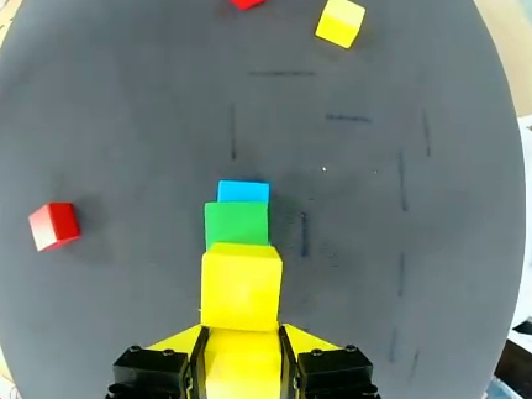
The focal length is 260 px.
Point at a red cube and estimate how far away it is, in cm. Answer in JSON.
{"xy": [53, 222], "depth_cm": 15.2}
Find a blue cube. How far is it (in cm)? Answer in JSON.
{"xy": [228, 189], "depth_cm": 14.9}
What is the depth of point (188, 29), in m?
0.163
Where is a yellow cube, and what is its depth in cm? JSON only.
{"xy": [240, 273], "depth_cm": 9.4}
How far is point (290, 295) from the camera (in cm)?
18.6
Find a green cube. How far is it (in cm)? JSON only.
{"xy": [237, 222], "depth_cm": 12.2}
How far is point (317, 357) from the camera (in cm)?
7.4
